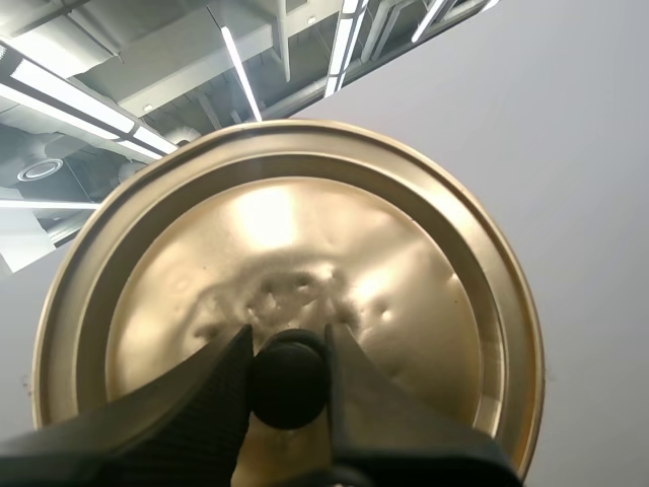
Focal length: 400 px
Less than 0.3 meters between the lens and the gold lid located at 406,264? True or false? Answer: true
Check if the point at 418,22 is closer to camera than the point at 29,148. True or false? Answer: false
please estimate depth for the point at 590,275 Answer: Estimated at 0.35 meters.
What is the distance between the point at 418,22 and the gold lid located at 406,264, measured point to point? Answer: About 3.64 meters apart.
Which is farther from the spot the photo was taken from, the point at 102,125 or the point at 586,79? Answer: The more distant is the point at 102,125.
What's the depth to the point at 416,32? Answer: It's 3.21 meters away.
